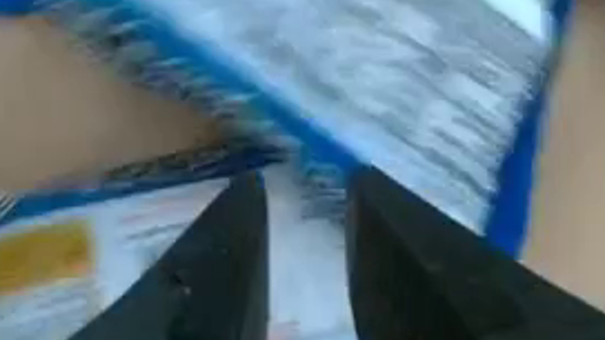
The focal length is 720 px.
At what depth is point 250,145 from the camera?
0.20 metres

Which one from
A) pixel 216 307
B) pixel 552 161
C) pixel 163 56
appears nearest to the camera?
pixel 216 307

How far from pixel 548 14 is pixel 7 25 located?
0.498 ft

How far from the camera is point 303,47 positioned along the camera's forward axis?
0.581 ft

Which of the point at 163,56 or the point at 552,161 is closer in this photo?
the point at 163,56

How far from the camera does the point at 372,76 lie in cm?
18.3

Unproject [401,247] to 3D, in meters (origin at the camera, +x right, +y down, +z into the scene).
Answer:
(0.010, 0.008, 0.080)

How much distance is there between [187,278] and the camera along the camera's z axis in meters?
0.07

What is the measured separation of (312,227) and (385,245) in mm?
108

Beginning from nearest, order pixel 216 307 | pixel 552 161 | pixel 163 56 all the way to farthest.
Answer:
1. pixel 216 307
2. pixel 163 56
3. pixel 552 161

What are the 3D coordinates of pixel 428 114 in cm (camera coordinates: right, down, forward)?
(3.2, -1.5, 18.8)

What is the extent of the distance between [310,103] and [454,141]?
4.0 centimetres

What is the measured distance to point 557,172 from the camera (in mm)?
244

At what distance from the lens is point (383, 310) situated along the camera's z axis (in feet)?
0.28

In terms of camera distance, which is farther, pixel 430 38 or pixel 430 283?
pixel 430 38

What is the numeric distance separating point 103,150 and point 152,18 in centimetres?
5.3

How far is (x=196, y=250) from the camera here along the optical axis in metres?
0.08

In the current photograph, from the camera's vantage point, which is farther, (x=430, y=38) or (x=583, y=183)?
(x=583, y=183)

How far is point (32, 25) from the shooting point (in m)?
0.20

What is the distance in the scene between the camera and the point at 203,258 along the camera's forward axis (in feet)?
0.25

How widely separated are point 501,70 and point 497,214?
39 mm

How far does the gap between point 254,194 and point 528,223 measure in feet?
0.46

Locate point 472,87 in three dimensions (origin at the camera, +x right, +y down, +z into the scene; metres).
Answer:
(0.044, -0.022, 0.193)
